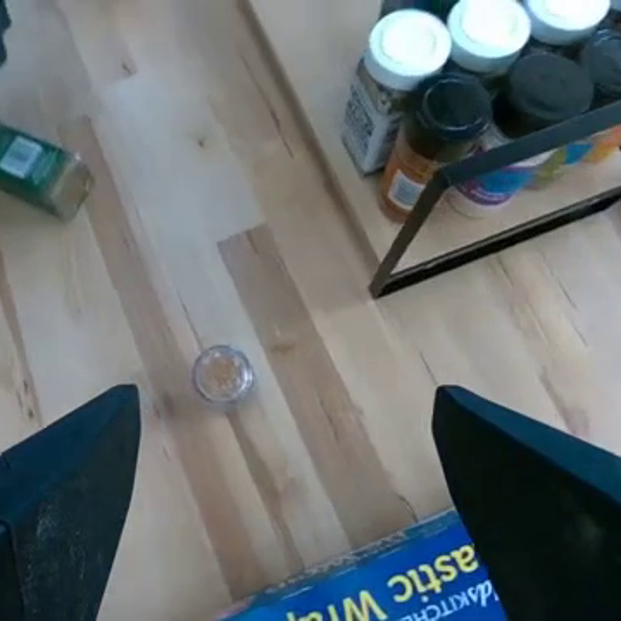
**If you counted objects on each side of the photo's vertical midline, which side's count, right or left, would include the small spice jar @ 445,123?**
right

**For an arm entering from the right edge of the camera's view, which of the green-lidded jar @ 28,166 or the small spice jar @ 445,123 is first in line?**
the small spice jar

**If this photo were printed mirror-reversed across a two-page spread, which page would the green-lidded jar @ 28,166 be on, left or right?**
right

